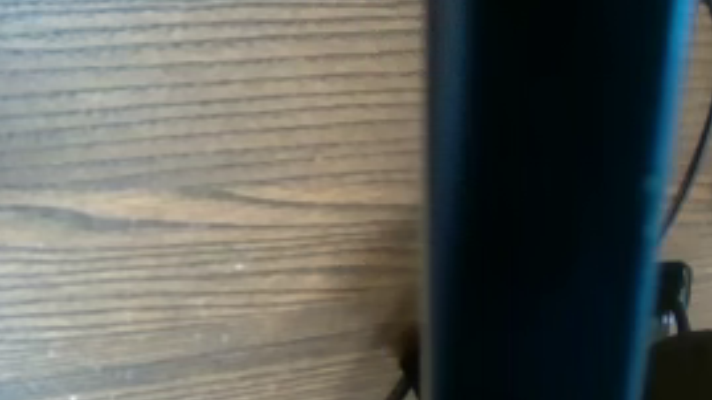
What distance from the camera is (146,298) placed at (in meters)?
0.360

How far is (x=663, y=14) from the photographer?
4.2 cm

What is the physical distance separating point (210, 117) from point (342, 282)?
106 millimetres

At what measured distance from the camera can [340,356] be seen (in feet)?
1.392

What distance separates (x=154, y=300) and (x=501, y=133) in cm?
33.2

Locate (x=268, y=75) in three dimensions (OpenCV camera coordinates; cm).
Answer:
(-3.4, -5.1, 36.3)

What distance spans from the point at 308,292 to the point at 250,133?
8.2 centimetres

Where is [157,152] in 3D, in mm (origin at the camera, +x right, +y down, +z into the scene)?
(-75, -18, 346)

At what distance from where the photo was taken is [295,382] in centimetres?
41.3

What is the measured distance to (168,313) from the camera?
36.7 cm

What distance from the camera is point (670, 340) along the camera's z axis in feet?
0.965

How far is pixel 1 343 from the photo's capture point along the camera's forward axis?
0.333 m

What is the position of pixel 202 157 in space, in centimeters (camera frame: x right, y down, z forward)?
(-6.0, -1.7, 35.7)

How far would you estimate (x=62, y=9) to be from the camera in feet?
1.032

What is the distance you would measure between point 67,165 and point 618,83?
0.309 meters

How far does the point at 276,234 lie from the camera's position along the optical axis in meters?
0.386

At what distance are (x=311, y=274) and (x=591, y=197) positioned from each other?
0.359 meters
